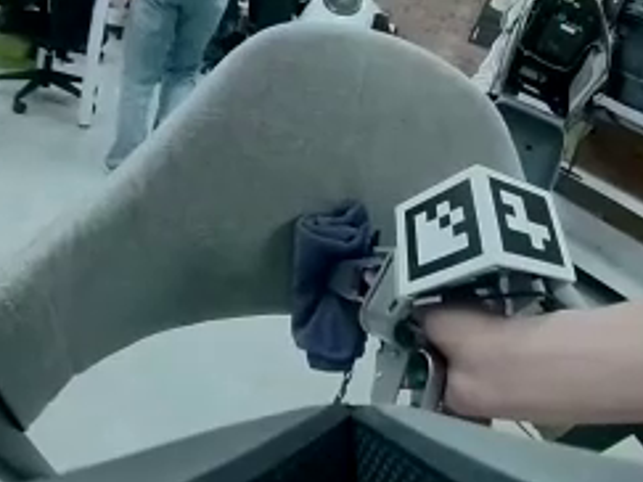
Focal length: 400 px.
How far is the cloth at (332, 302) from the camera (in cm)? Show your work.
True size ≈ 14.7 cm
Endpoints: (332, 210), (332, 372)
Size in the image = 372 − 210 = 162 px
Distance = focal length × true size / size in the image = 400 × 14.7 / 162 = 36.3 cm
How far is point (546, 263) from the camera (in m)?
0.211
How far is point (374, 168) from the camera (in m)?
0.344
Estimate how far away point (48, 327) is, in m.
0.193
